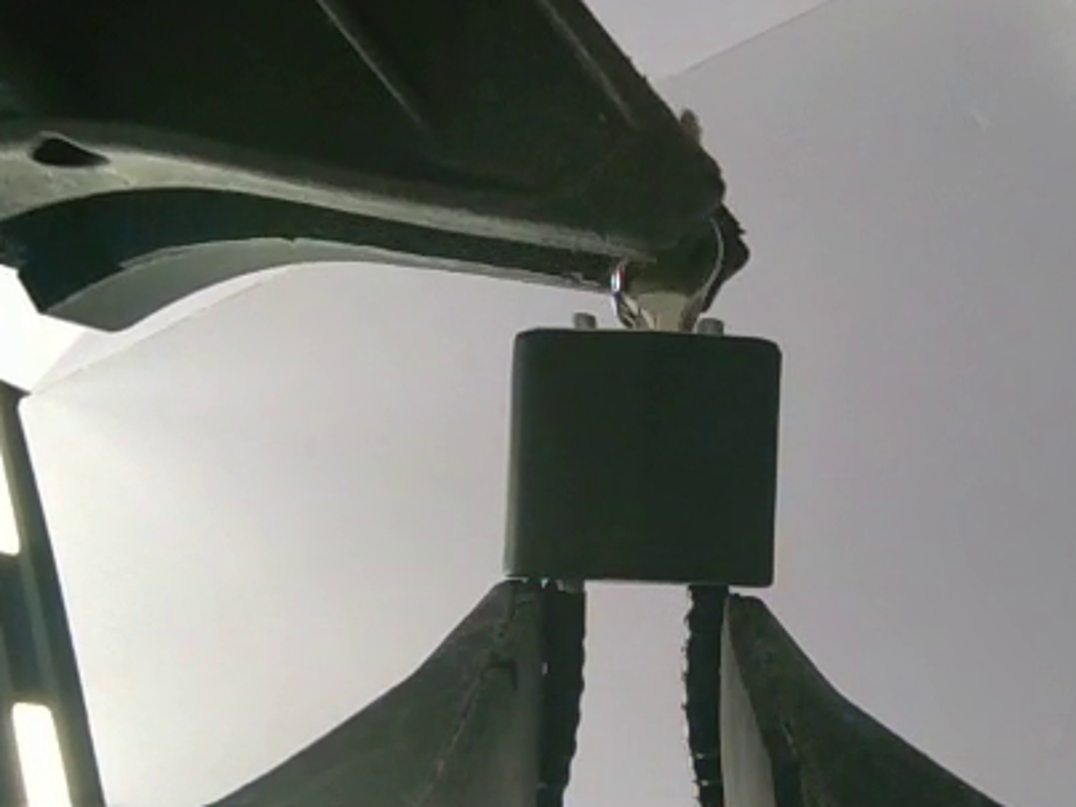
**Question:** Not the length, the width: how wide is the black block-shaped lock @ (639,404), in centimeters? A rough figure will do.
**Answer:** 3 centimeters

